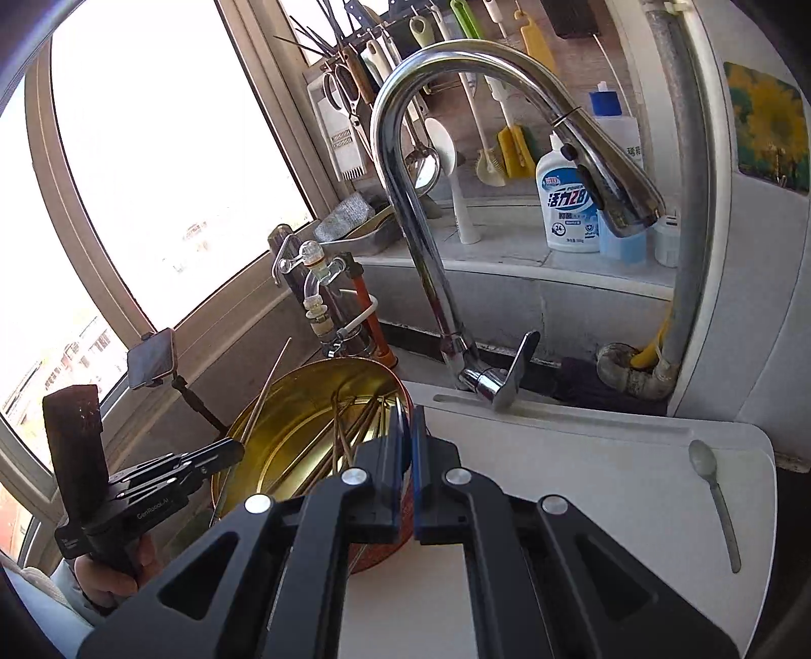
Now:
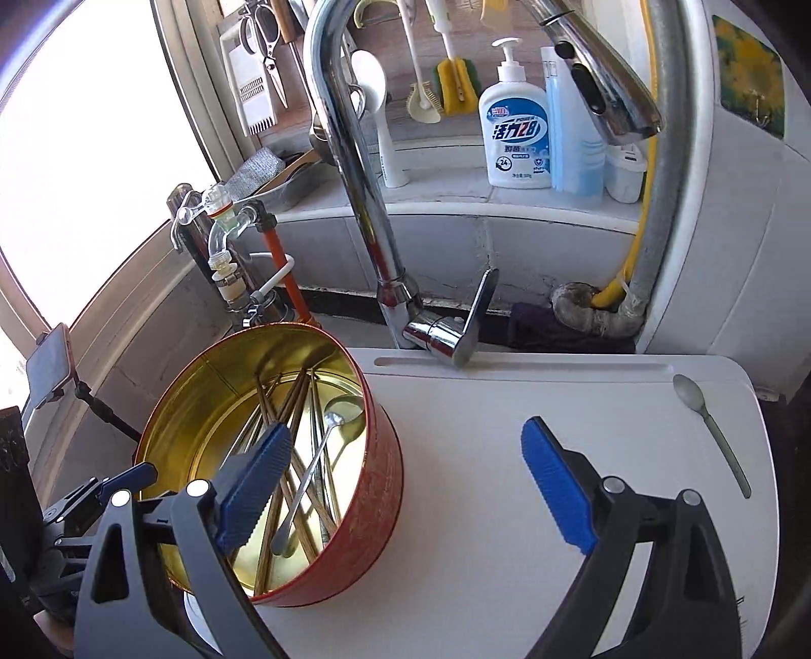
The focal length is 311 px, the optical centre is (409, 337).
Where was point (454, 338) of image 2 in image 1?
[496, 387]
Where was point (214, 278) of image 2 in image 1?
[307, 315]
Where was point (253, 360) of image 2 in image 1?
[333, 382]
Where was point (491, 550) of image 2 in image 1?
hidden
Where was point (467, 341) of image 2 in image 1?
[505, 392]
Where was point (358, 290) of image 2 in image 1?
[433, 331]
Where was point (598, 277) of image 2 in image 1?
[638, 338]
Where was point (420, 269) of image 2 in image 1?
[485, 319]
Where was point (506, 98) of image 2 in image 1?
[558, 168]
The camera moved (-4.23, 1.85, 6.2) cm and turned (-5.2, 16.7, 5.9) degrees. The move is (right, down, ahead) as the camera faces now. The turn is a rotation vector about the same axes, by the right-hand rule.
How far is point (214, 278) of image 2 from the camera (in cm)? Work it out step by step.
In image 1: (307, 315)
Lens distortion: too large to triangulate
Depth ≈ 26.5 cm
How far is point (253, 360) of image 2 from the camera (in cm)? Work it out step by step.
In image 1: (333, 382)
Lens distortion: too large to triangulate
Depth ≈ 33.2 cm
